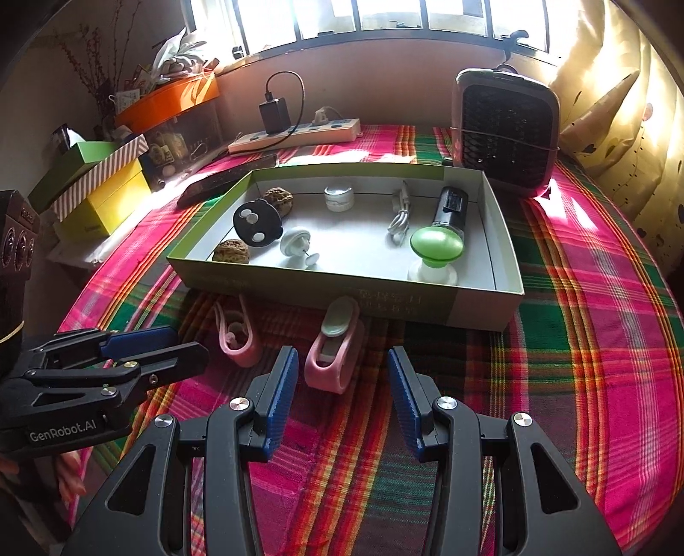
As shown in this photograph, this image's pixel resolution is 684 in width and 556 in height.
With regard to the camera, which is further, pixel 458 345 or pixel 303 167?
pixel 303 167

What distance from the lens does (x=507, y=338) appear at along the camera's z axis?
130mm

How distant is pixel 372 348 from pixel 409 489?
79mm

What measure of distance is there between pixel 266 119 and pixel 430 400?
0.499 m

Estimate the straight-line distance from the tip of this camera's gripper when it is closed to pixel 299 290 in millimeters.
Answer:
47

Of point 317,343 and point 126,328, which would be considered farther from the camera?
point 126,328

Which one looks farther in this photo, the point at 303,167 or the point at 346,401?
the point at 303,167

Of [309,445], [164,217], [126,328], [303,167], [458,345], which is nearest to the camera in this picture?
[309,445]

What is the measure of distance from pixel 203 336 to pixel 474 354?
0.565 feet

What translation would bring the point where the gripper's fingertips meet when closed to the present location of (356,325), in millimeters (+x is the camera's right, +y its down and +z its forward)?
(8, -16, 10)

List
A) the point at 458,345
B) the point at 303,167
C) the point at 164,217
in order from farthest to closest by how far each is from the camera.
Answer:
the point at 164,217 > the point at 303,167 > the point at 458,345

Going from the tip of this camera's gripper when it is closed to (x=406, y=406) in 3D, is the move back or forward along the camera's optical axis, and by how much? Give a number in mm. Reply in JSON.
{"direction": "back", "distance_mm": 46}

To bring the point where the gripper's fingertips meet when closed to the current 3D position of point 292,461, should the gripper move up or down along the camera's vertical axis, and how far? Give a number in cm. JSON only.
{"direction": "down", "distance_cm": 4.8}

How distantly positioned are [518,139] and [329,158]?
0.249m

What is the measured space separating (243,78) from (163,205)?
0.393 m

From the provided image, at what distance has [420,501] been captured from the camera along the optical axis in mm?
84

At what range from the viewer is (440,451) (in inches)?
2.52

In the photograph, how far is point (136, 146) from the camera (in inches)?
12.58

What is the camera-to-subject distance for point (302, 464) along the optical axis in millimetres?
104

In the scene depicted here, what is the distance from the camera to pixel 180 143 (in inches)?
17.61

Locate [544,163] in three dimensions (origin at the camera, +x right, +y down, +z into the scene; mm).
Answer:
(199, -120, 177)

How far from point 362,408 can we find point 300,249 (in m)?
0.116

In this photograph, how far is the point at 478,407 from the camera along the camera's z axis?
10.9 centimetres

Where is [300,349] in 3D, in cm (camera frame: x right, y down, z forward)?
(-2.3, 3.6, 14.8)

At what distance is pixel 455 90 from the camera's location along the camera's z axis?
0.620 feet

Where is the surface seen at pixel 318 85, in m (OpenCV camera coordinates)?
(-0.048, -0.441, 0.452)

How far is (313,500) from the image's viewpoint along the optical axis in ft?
0.300
